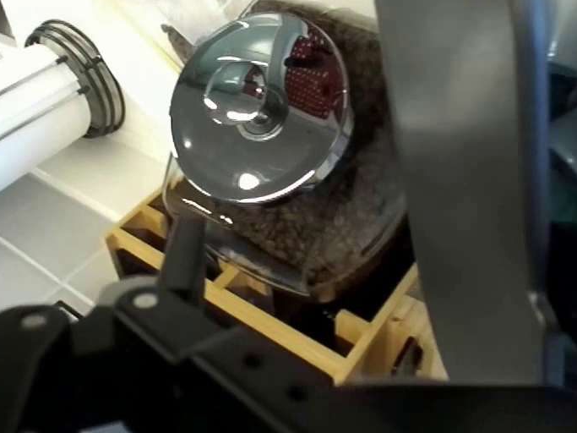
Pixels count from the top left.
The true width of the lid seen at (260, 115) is 0.121 meters.
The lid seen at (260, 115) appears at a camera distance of 0.391 meters.
